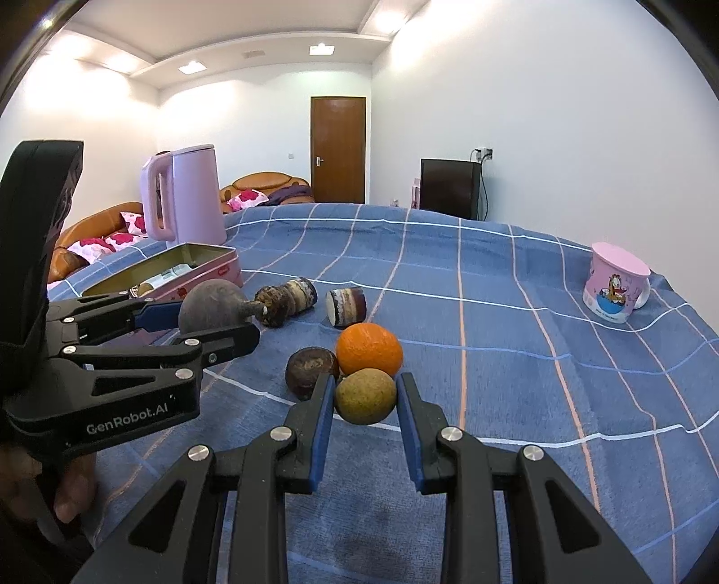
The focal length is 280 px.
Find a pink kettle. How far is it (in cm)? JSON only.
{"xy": [185, 175], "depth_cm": 38.8}
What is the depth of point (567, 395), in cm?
16.3
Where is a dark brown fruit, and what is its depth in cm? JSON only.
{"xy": [308, 364], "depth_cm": 17.5}
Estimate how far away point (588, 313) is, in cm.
27.6
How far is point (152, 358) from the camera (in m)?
0.086
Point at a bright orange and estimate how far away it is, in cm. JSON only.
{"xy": [365, 345], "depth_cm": 17.8}
